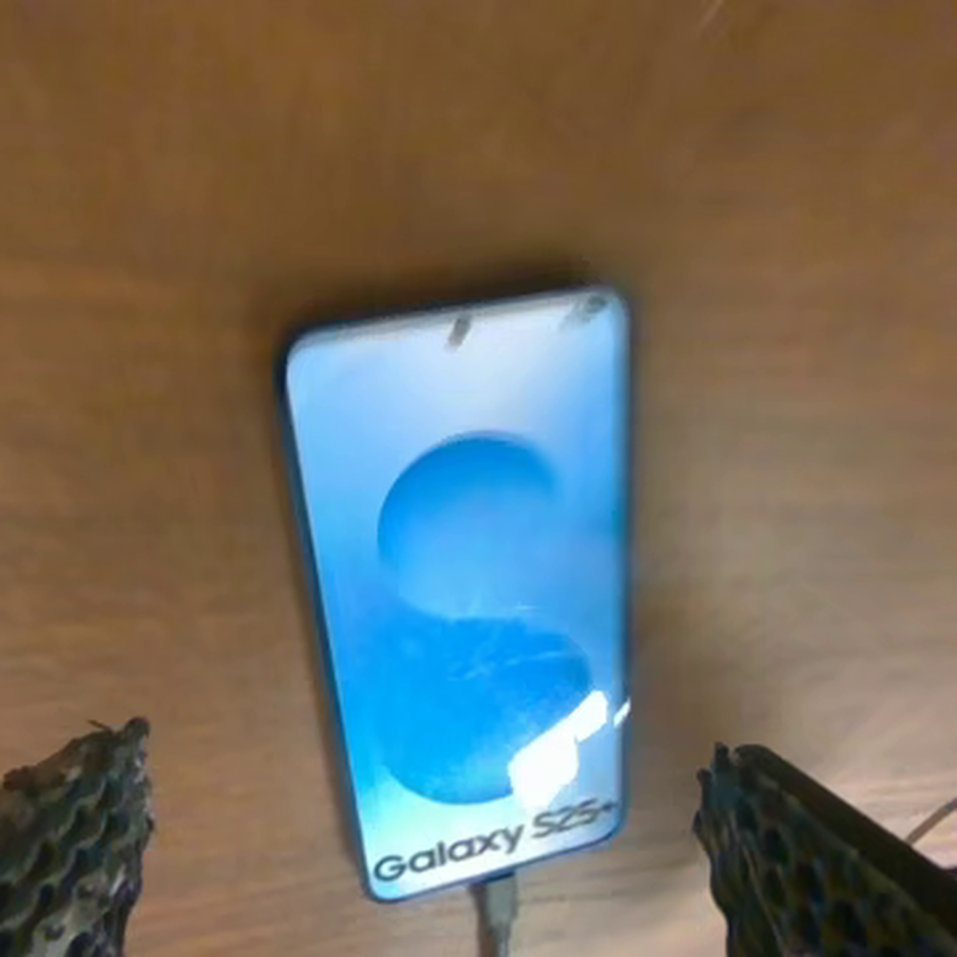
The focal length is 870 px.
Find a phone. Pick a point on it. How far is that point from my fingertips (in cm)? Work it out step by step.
Where the fingertips would meet: pixel (433, 786), depth ≈ 9.5 cm
Phone: pixel (455, 408), depth ≈ 17.9 cm
Ahead = object depth − fingertip depth = 17.9 − 9.5 = 8.4 cm
Right of the fingertips ≈ 0.4 cm
Down from the fingertips ≈ -4.9 cm
Total distance = √(ahead² + right² + down²) = √(8.4² + 0.4² + (-4.9)²) = 9.7 cm
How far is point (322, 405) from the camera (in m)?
0.17
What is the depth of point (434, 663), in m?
0.20
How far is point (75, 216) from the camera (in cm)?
15.7
